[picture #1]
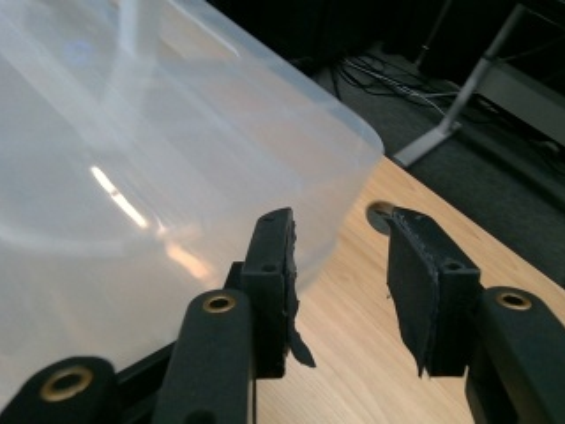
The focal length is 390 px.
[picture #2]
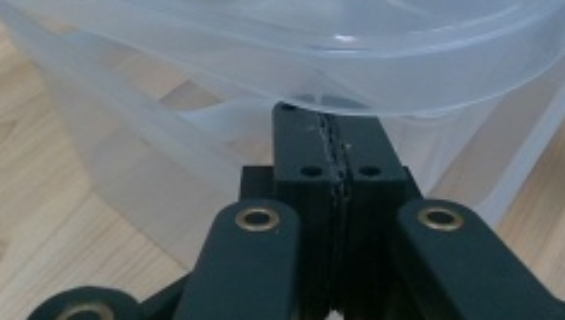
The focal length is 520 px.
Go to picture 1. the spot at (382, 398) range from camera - 1.0 ft.
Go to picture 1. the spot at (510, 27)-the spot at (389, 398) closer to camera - The spot at (389, 398).
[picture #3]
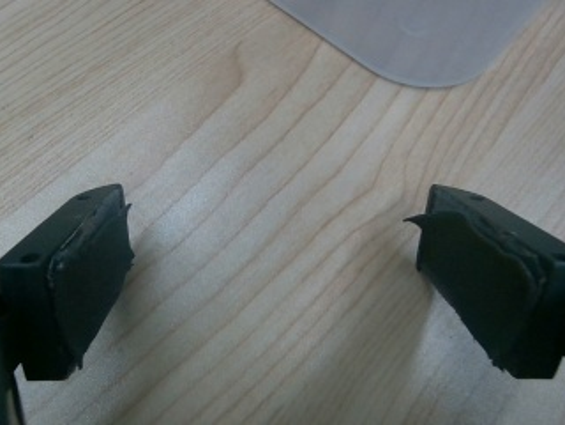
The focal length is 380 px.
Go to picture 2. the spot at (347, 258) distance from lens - 0.3 ft.
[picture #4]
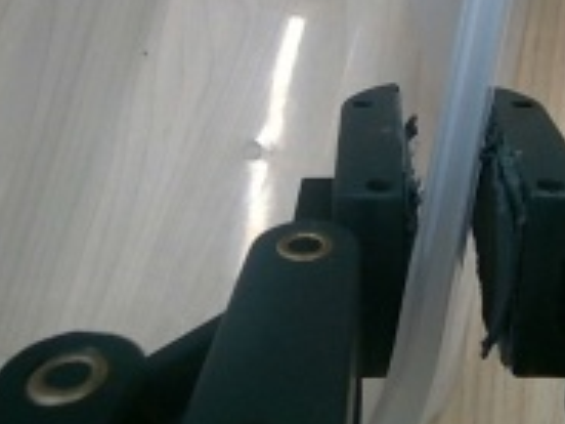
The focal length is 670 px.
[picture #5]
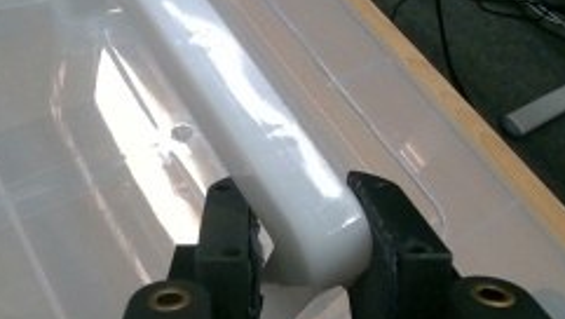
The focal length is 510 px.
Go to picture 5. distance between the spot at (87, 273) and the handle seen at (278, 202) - 0.7 ft.
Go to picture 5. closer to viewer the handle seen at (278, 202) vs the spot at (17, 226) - The handle seen at (278, 202).
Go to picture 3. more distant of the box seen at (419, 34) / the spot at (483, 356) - The box seen at (419, 34).
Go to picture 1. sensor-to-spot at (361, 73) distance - 6.1 ft.
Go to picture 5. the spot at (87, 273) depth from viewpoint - 0.9 ft.
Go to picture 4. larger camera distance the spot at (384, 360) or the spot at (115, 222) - The spot at (115, 222).
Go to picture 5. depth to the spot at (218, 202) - 0.3 ft.
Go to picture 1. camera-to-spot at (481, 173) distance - 5.1 ft.
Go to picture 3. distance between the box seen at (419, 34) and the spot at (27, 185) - 0.5 ft.
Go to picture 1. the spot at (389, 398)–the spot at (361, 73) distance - 5.9 ft.
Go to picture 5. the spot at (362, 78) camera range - 1.4 ft.
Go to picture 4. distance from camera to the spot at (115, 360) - 0.2 ft.
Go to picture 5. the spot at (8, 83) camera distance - 1.1 ft.
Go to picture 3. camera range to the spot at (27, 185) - 0.3 ft.
